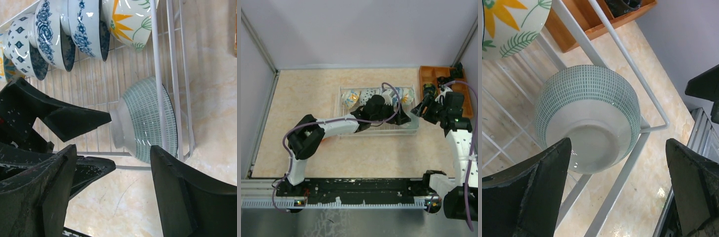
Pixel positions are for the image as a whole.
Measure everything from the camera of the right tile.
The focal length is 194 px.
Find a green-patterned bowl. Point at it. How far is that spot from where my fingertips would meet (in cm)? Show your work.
Where the fingertips would meet: pixel (618, 143), depth: about 14.9 cm
Green-patterned bowl: pixel (588, 118), depth: about 15.1 cm
Ahead = object depth - fingertip depth = 15.1 - 14.9 = 0.2 cm
Right of the fingertips: about -2.4 cm
Down from the fingertips: about -1.9 cm
Straight-line distance = sqrt(ahead^2 + right^2 + down^2) = sqrt(0.2^2 + (-2.4)^2 + (-1.9)^2) = 3.1 cm
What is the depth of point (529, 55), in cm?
25.5
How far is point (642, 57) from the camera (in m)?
0.429
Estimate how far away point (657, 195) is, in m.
0.374
